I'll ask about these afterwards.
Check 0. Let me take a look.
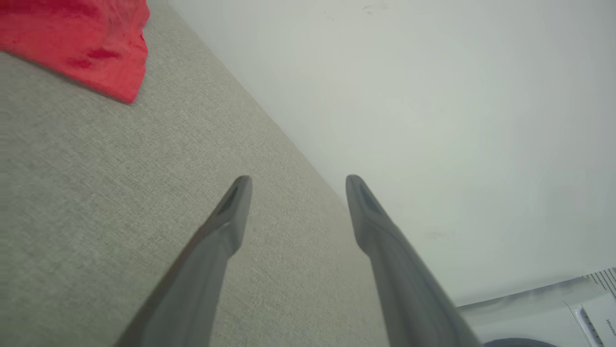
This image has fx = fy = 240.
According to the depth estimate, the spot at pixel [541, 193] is 67.4 cm from the camera.
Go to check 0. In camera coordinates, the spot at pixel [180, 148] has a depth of 22.5 cm.
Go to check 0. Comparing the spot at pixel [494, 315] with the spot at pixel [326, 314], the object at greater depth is the spot at pixel [494, 315].
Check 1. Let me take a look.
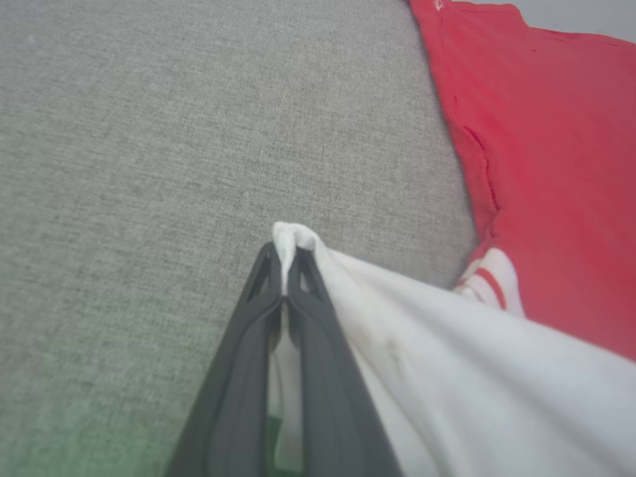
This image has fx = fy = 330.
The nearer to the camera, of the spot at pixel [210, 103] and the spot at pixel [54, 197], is the spot at pixel [54, 197].
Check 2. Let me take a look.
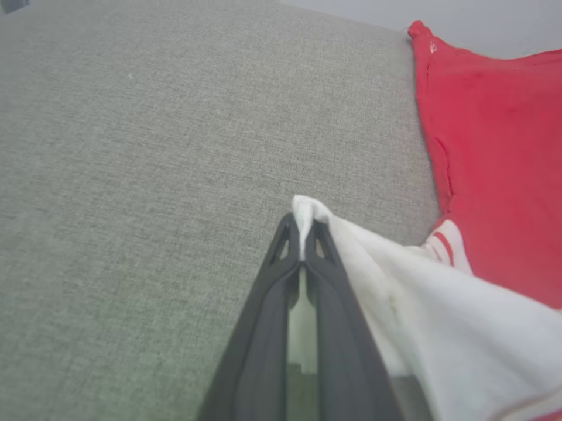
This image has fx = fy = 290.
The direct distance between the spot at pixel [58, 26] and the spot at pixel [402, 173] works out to 29.9 cm.
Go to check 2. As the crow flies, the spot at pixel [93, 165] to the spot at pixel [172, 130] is 4.3 cm.
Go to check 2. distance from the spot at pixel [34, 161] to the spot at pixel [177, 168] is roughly 7.1 cm
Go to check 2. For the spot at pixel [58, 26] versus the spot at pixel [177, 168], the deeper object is the spot at pixel [58, 26].
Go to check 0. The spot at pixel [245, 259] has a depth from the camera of 22.3 cm.
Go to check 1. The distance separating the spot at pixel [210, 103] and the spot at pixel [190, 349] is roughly 9.7 cm.
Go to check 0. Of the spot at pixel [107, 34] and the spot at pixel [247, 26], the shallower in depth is the spot at pixel [107, 34].
